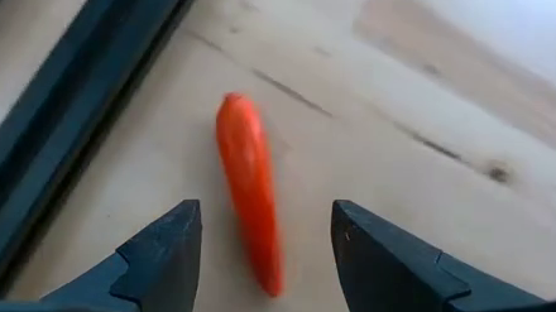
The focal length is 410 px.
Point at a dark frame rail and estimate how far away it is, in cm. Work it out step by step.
Location: (67, 96)
Edge pixels: (28, 86), (97, 133)
Apparent span = √((97 − 28)² + (133 − 86)²) = 83 px
Physical span ≈ 2.3 cm
Depth = focal length × physical span ÷ apparent span = 410 × 2.3 ÷ 83 = 11.4 cm
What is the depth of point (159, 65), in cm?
13.5
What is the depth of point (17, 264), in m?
0.120
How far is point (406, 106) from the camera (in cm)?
13.8
